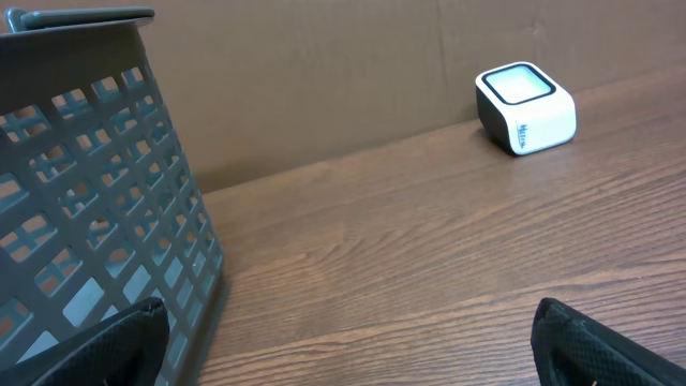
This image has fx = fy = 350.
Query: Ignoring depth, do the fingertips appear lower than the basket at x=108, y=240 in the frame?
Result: Yep.
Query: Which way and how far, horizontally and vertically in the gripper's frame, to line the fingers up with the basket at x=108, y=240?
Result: It's 15 cm to the left and 5 cm down.
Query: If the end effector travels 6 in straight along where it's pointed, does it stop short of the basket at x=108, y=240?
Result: nope
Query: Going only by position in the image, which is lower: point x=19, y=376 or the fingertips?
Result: Point x=19, y=376 is lower in the image.
